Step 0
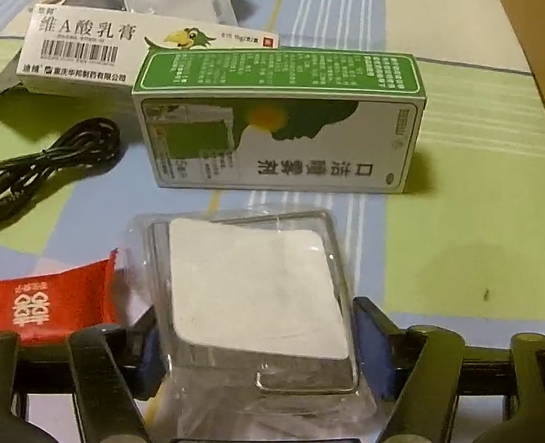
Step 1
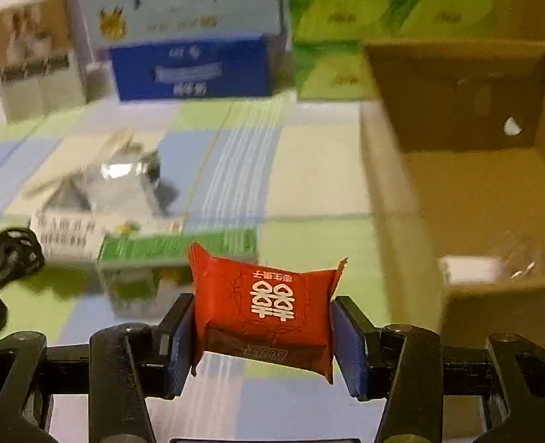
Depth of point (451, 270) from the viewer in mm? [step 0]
187 mm
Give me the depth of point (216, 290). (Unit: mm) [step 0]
130 mm
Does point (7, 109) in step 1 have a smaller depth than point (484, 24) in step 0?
no
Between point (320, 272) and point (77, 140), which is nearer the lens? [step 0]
point (320, 272)
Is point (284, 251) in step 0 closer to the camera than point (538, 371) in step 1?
no
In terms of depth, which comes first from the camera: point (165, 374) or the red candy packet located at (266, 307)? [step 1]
point (165, 374)
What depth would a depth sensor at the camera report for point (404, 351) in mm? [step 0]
96 mm
